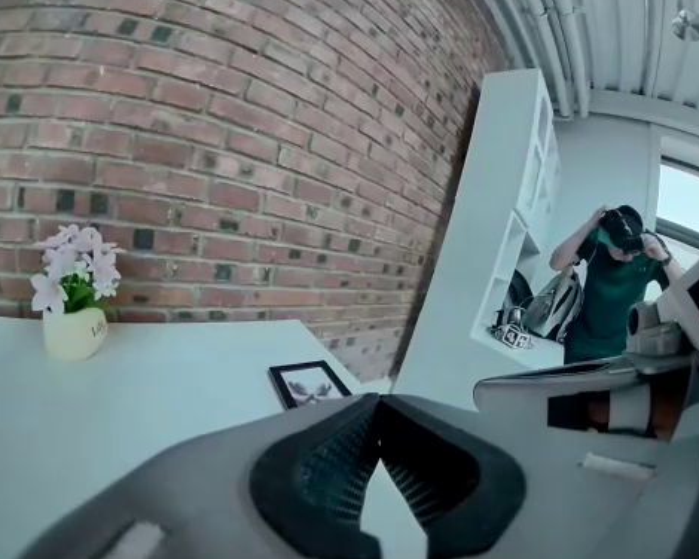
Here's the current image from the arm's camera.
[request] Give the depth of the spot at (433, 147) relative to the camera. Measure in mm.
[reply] 749 millimeters.
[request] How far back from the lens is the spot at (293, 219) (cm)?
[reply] 54.9 centimeters.
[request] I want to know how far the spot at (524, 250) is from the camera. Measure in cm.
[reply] 131.9 centimeters.
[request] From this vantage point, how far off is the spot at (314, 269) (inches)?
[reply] 24.9 inches.
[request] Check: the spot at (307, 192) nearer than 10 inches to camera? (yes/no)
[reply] No.
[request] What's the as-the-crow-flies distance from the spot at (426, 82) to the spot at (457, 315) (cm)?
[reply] 87.8 centimeters.
